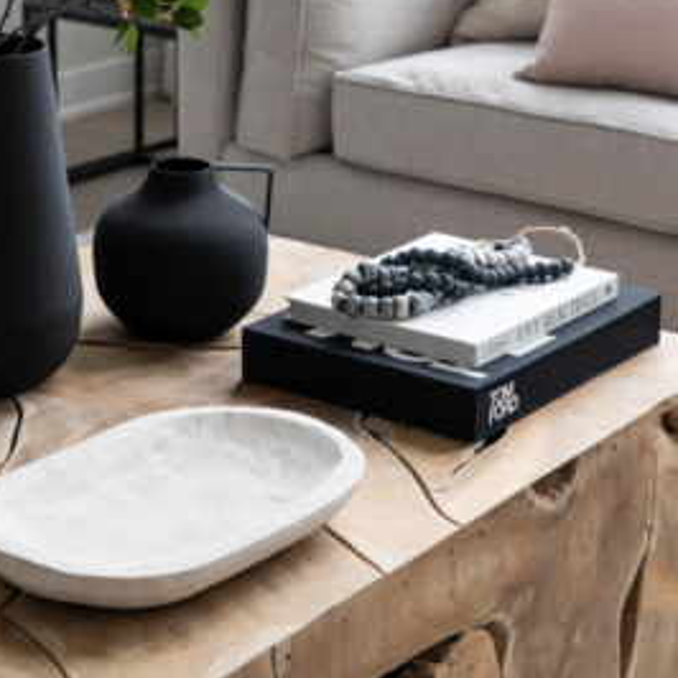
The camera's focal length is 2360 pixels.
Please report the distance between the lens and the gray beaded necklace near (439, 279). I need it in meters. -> about 2.519 m
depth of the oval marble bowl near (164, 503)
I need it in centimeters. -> about 221.1 cm
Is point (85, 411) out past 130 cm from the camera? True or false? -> true
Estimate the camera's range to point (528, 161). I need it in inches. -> about 143.5 in
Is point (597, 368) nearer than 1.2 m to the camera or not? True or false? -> false
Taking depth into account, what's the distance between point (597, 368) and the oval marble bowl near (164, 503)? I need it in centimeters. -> about 59.1 cm
